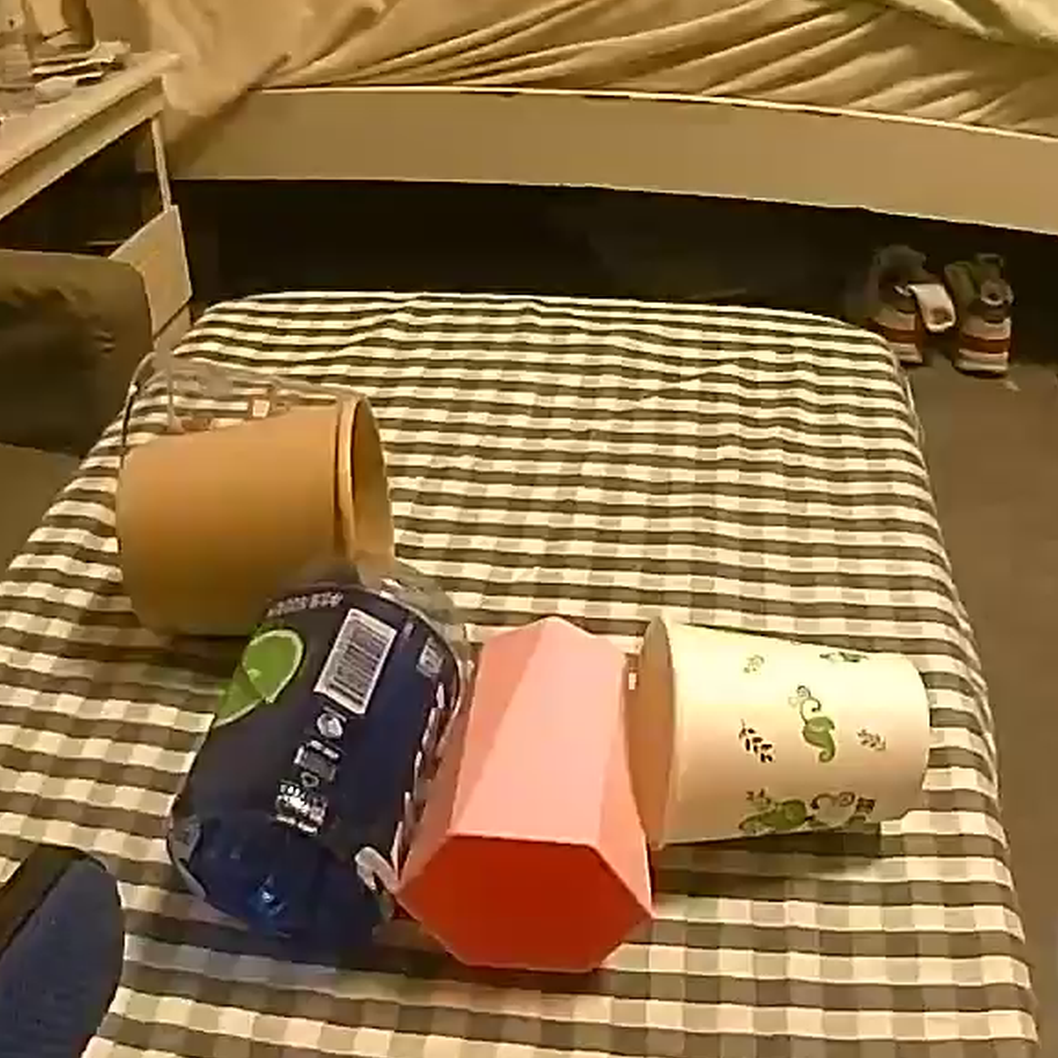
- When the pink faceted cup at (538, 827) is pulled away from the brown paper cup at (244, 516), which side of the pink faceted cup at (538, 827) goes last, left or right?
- Left.
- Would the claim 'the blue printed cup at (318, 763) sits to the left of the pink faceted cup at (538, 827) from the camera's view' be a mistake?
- No.
